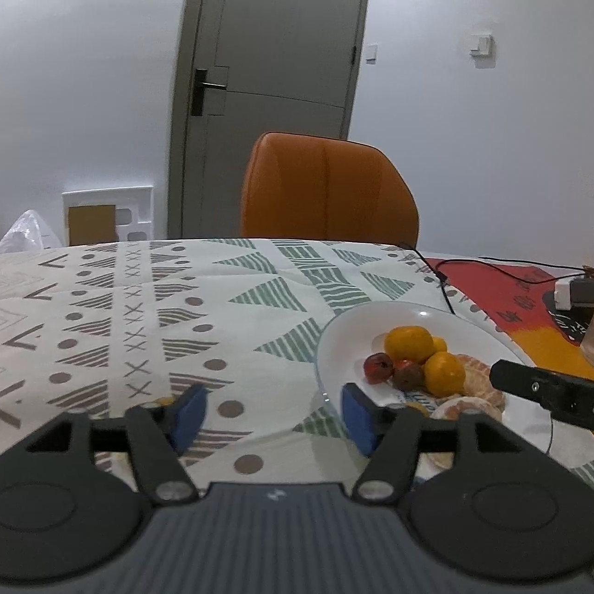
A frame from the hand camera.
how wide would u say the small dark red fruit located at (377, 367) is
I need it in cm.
2.4 cm.
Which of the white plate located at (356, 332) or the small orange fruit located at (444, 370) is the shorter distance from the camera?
The small orange fruit.
